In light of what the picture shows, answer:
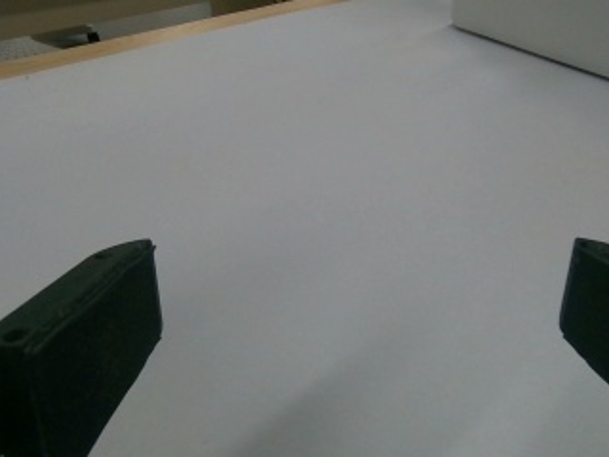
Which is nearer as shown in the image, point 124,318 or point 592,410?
point 124,318

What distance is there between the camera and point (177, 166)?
25.1 cm

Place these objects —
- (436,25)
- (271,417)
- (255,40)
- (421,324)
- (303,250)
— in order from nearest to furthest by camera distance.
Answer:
(271,417) < (421,324) < (303,250) < (255,40) < (436,25)

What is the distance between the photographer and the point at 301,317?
174 mm

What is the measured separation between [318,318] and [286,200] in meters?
0.079

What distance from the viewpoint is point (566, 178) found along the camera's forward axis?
24.7 cm

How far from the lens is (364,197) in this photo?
9.10 inches

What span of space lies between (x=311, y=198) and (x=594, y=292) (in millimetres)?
160

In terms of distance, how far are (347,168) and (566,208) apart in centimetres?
12.6

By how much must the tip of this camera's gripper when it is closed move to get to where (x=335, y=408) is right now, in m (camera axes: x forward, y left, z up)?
(0.032, 0.002, -0.056)

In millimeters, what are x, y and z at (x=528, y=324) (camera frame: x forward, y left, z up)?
(171, -95, -41)

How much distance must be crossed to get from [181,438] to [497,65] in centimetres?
38.0

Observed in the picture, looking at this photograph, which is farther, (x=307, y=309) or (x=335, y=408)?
(x=307, y=309)

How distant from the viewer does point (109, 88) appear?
323 millimetres

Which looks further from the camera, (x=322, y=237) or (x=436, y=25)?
(x=436, y=25)

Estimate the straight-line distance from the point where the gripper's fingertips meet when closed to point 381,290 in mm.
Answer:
77

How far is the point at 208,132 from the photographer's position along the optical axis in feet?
0.914

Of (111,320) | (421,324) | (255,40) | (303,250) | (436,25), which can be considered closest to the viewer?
(111,320)

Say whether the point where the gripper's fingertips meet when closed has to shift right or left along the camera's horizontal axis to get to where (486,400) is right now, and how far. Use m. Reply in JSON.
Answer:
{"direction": "right", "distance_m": 0.053}

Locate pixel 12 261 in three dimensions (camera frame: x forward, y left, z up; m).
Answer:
(0.195, 0.136, -0.016)

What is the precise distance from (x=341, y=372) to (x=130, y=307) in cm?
9.8

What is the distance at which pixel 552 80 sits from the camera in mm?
343

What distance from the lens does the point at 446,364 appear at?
0.517 ft

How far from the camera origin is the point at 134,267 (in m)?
0.081

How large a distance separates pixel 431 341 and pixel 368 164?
0.406ft

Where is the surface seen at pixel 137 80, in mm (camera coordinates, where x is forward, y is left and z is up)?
(333, 133, 118)

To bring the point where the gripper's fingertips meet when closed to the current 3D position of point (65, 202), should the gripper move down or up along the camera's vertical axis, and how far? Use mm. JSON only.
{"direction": "up", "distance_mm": 21}
